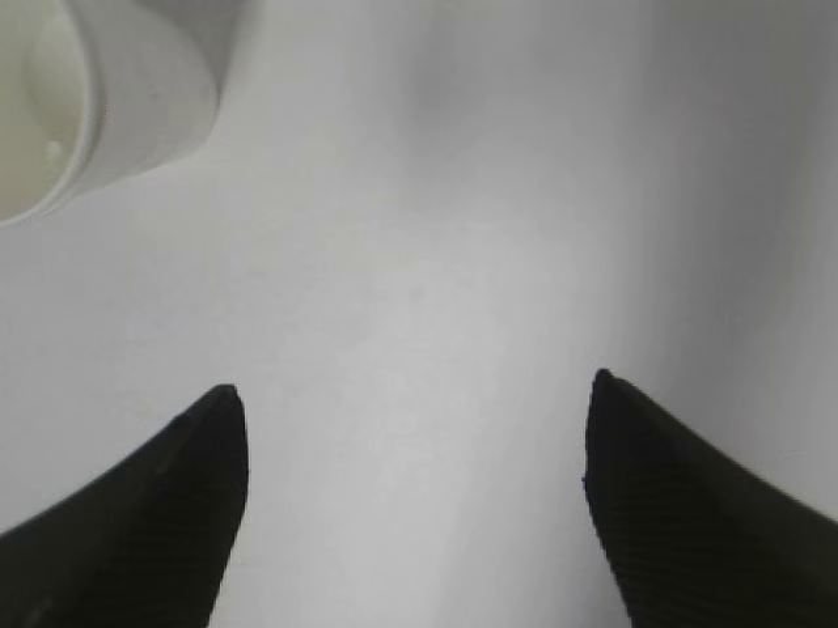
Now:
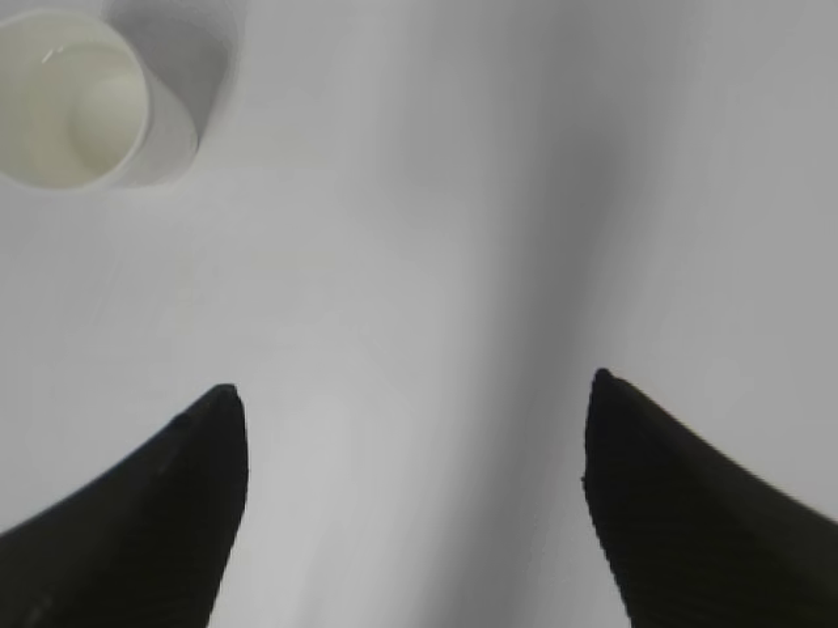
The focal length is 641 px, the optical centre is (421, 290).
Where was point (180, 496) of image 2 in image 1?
on the gripper
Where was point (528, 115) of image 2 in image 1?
out of view
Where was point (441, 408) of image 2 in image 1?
[576, 440]
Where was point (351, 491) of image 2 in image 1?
[451, 539]
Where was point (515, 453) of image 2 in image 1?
hidden
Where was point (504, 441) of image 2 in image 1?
hidden
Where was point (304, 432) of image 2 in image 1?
[386, 464]
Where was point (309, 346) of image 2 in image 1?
[388, 354]
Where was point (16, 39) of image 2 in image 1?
out of view
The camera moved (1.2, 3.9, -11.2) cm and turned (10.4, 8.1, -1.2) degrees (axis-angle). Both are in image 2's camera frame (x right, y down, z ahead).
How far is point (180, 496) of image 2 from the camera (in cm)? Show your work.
Match in image 1: it moves with the camera, so can't triangulate
Estimated depth ≈ 9.0 cm
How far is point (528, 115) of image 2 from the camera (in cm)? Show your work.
Match in image 1: out of view, so can't triangulate
Estimated depth ≈ 34.4 cm
